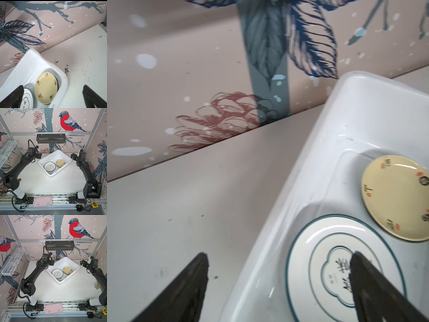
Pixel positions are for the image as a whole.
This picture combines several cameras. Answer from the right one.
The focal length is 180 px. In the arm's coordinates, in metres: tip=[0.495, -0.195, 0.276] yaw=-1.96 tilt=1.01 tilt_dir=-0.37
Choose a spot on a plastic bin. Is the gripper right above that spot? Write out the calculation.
Plastic bin: at (383, 117)
Where the gripper would land: (280, 269)
Error right in the image ≈ 0.209 m
Error up in the image ≈ 0.238 m
Image right, in the arm's axes = (cos(yaw), sin(yaw)) = (cos(-1.96), sin(-1.96)) = (-0.379, -0.925)
Image up, in the arm's axes = (-sin(yaw), cos(yaw)) = (0.925, -0.379)
Move = error right * image right + error up * image up = 0.209 * (-0.379, -0.925) + 0.238 * (0.925, -0.379) = (0.141, -0.284) m
Target = tip + move = (0.495, -0.195) + (0.141, -0.284) = (0.636, -0.479) m
Distance to move = sqrt(0.141^2 + (-0.284)^2) = 0.317 m
Lined up (within 0.02 m)? 0.317 >= 0.02, so no
